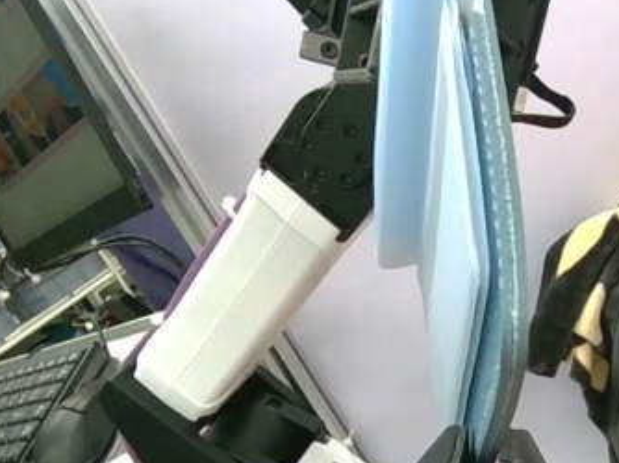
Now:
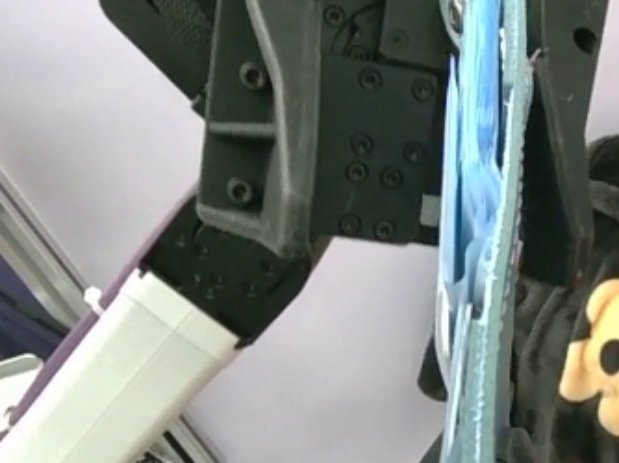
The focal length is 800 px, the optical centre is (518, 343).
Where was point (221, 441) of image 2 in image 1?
[345, 403]
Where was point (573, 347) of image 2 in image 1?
out of view
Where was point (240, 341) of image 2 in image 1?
moved
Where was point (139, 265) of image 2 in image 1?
moved
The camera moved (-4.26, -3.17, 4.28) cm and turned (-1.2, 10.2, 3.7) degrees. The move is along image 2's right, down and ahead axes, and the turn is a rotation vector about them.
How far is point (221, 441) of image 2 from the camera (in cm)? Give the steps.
Same point in image 1: (345, 403)
Lens distortion: small
Corrected for the turn = (345, 403) rotated by (1.2, -10.2, -3.7) degrees = (193, 405)
Parallax in y = 405 − 441 = -36 px
Pixels from centre = 405 − 343 = 62 px
Depth = (focal length × move down − pixels from centre × move ahead) / parallax = (800 × (-3.17) − 62 × 4.28) / (-36) = (-2536 − 265.36) / (-36) = -2801.36 / (-36) = 77.8 cm
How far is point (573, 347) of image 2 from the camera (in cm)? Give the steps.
Same point in image 1: out of view, so can't triangulate
Estimated depth ≈ 59.0 cm
